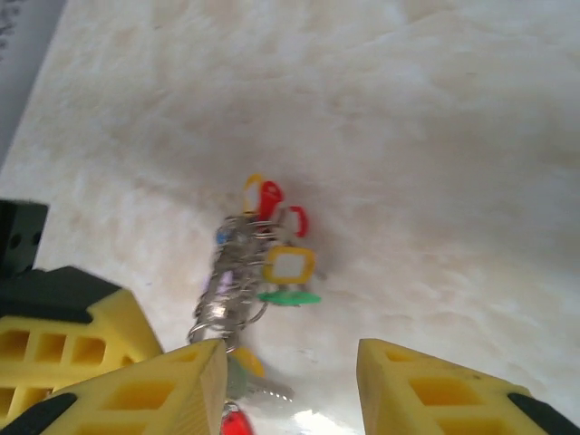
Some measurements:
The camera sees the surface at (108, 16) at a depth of 49.6 centimeters.
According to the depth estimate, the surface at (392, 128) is 24.5 centimeters from the camera.
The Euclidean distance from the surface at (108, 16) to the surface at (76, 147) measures 19.4 centimeters.
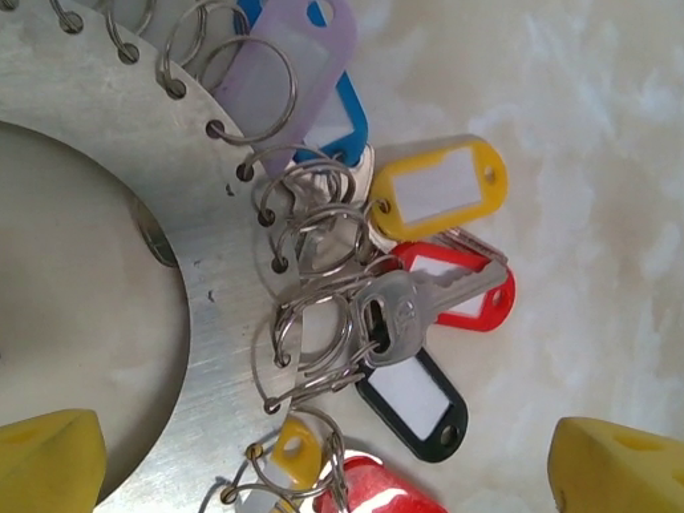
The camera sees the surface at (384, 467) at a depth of 14.7 centimeters.
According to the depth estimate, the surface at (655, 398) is 20.6 centimeters from the camera.
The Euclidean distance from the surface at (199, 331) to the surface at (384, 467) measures 6.6 centimeters.
